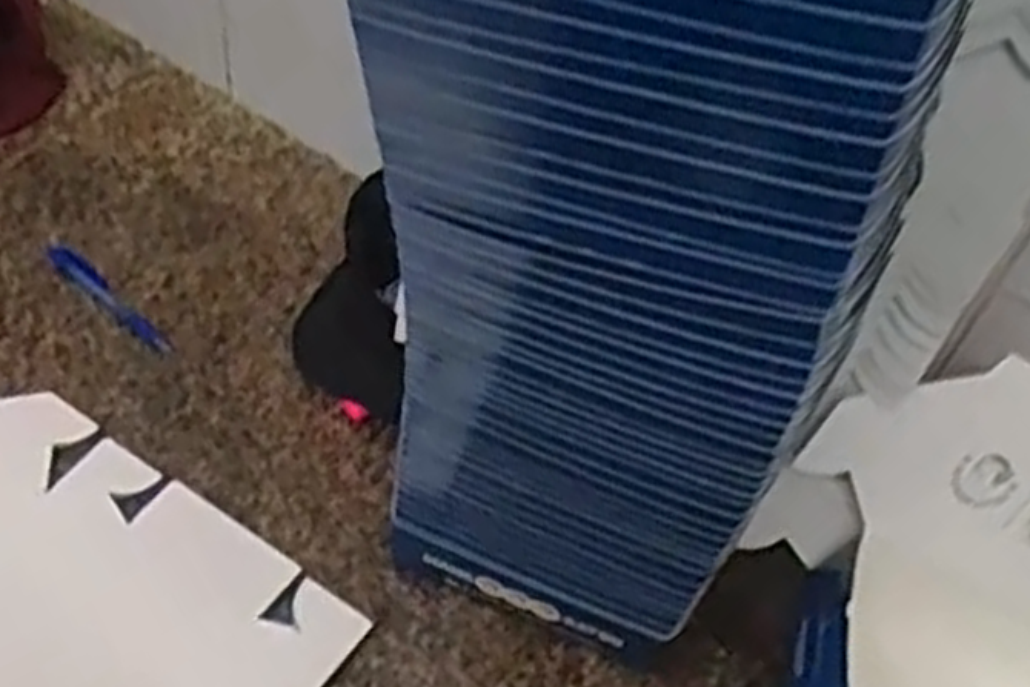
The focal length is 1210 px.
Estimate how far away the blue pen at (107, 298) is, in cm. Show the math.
Edge pixels: (48, 244), (170, 350)
True size parallel to the image plane ~ 12.0 cm
Size in the image = sqrt((170 - 48)**2 + (350 - 244)**2) = 162 px
Depth = focal length * true size / size in the image = 1210 * 12.0 / 162 = 89.6 cm
